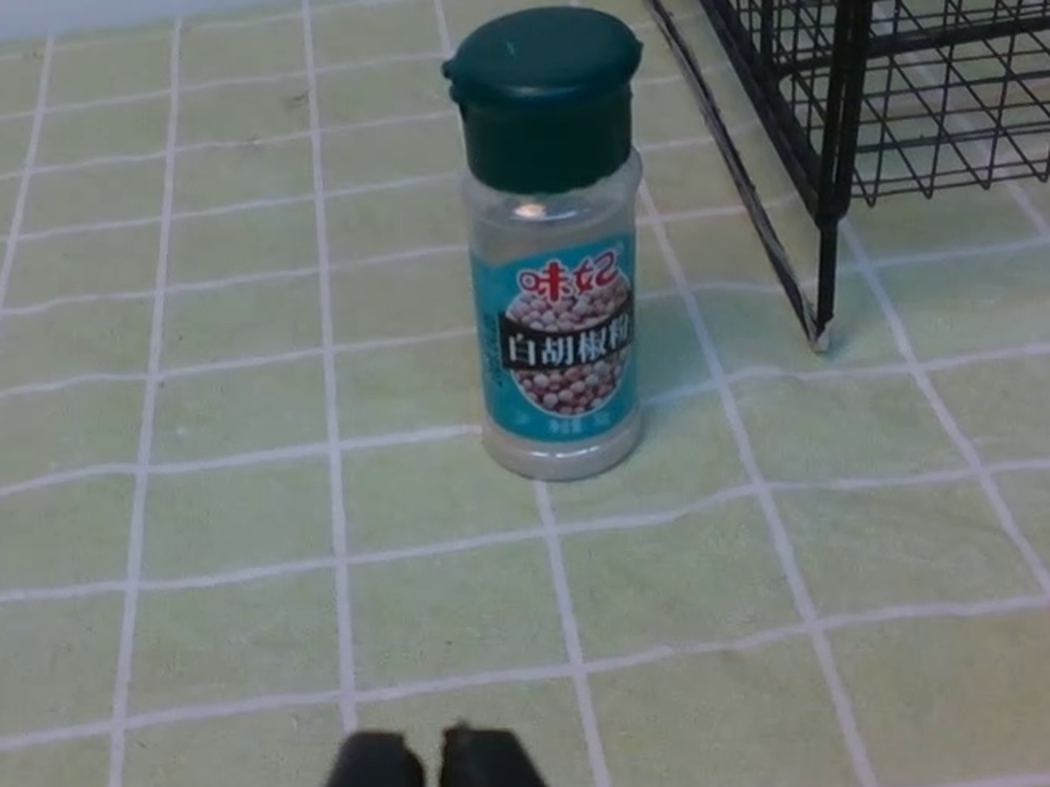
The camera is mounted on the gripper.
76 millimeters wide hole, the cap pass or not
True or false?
true

